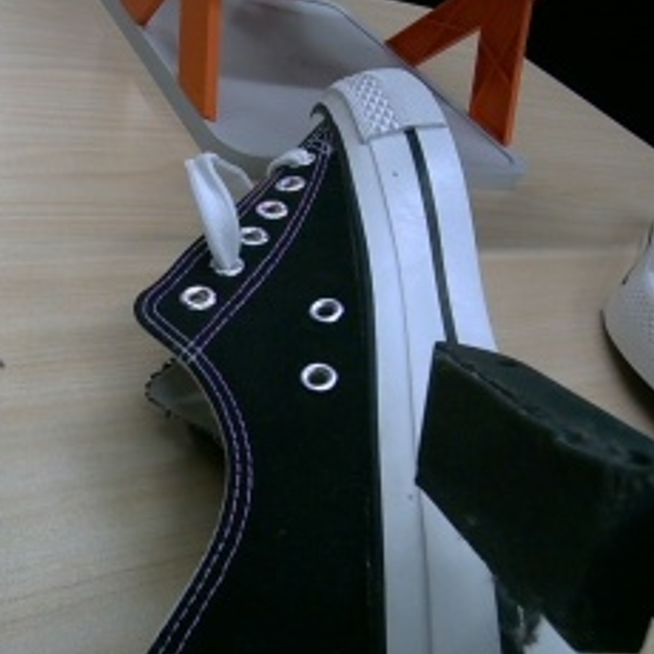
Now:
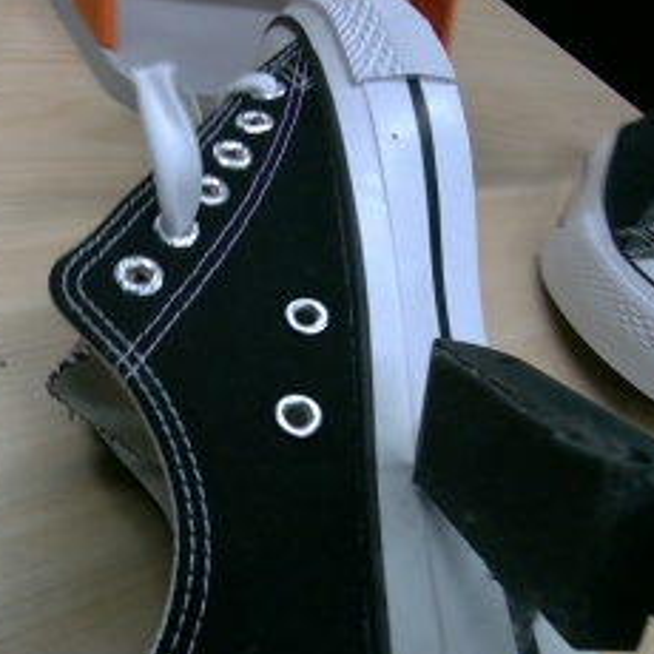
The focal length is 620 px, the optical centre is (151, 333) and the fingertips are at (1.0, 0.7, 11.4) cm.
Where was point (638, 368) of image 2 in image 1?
out of view
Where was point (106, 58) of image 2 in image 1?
[207, 128]
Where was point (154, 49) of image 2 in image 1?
[248, 123]
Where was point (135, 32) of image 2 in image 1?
[232, 109]
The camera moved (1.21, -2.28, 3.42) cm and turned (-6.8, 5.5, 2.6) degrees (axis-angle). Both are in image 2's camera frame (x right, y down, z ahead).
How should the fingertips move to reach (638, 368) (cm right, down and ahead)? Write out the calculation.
Match in image 1: out of view, so can't triangulate
Depth by eye ~ 23.2 cm
Right of the camera ~ 18.5 cm
Down from the camera ~ 1.3 cm
Offset = (right, down, depth) - fingertips = (18.5, 1.3, 23.2) - (1.0, 0.7, 11.4) = (17.5, 0.6, 11.8) cm
Between the fingers? no
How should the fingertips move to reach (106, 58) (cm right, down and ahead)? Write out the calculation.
Match in image 1: (207, 128)
Lens distortion: small
Without the rotation = (207, 128) rotated by (6.8, -5.5, -2.6) degrees = (137, 42)
Parallax in x = 137 - 106 = 31 px
Pixels from centre = 137 - 151 = -14 px
Depth = (focal length * move right - pixels from centre * move ahead) / parallax = (620 * 1.21 - (-14) * 3.42) / 31 = (750.2 - (-47.88)) / 31 = 798.08 / 31 = 25.7 cm
Right of the camera = (x - centre x) * depth / focal length = (106 - 151) * 25.7 / 620 = -1.9 cm
Down from the camera = (y - centre y) * depth / focal length = (58 - 333) * 25.7 / 620 = -11.4 cm
Offset = (right, down, depth) - fingertips = (-1.9, -11.4, 25.7) - (1.0, 0.7, 11.4) = (-2.9, -12.1, 14.3) cm
Between the fingers? no
